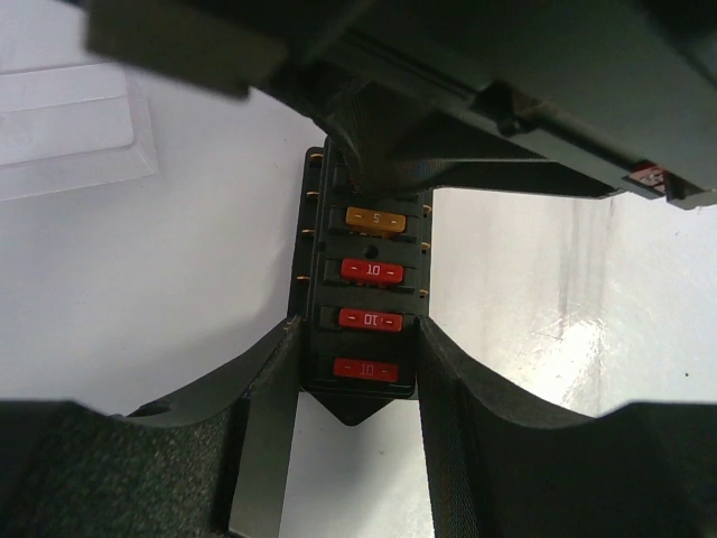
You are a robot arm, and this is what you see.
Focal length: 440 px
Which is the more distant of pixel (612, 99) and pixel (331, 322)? pixel (331, 322)
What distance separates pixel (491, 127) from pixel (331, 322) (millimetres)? 91
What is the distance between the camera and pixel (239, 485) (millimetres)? 78
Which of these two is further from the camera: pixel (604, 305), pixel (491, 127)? pixel (604, 305)
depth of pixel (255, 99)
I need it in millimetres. 183
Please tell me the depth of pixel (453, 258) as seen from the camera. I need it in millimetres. 179
